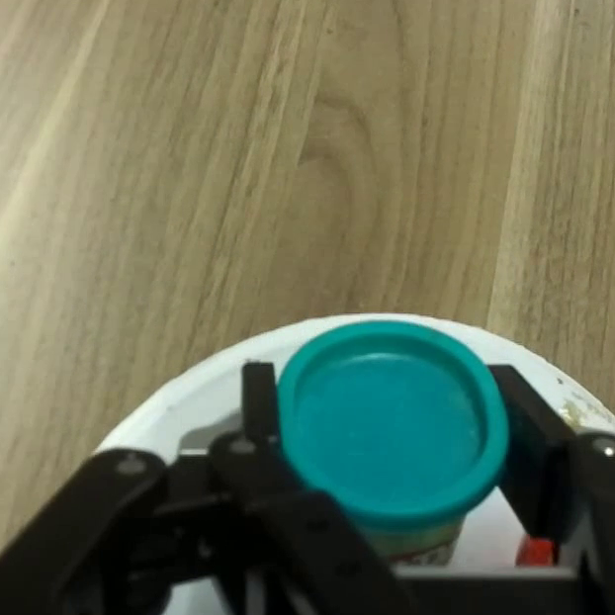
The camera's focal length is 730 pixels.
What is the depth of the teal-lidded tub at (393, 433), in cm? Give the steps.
True size ≈ 4.7 cm
Edges: (309, 341), (479, 503)
Size in the image = √((479 − 309)² + (503 − 341)²) = 235 px
Depth = focal length × true size / size in the image = 730 × 4.7 / 235 = 14.6 cm
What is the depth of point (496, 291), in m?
0.25
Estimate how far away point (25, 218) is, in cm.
21.4
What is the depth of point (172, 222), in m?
0.23
